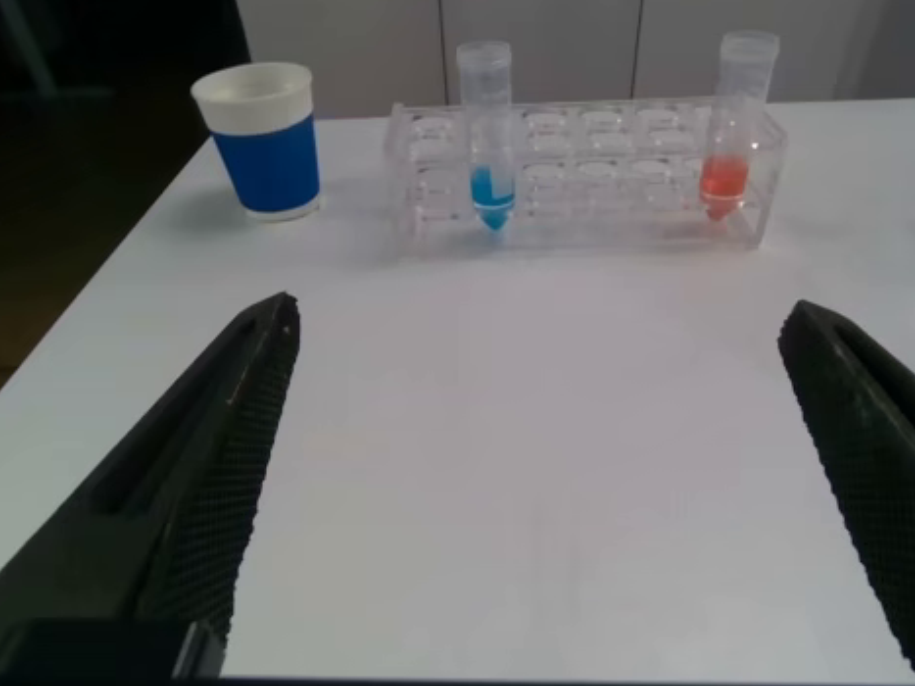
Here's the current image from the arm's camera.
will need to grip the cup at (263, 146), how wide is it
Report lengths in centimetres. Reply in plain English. 6.3 cm, roughly.
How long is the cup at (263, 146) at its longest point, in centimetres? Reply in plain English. Somewhere around 10.7 cm.
